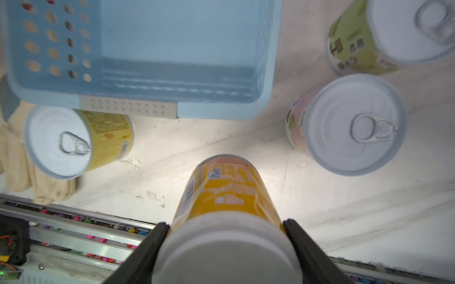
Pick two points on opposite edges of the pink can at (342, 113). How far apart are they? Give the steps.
Real size: about 7.6 cm
Opposite edges: (330, 82), (366, 173)
Size in the image = sqrt((366 - 330)^2 + (173 - 82)^2) = 98 px
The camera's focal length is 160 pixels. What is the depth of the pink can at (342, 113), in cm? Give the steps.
Depth = focal length * real size / size in the image = 160 * 7.6 / 98 = 12.4 cm
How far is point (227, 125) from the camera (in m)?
0.199
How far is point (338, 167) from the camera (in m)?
0.133
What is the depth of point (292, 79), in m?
0.184
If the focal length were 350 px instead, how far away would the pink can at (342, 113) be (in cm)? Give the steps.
Depth = focal length * real size / size in the image = 350 * 7.6 / 98 = 27.1 cm
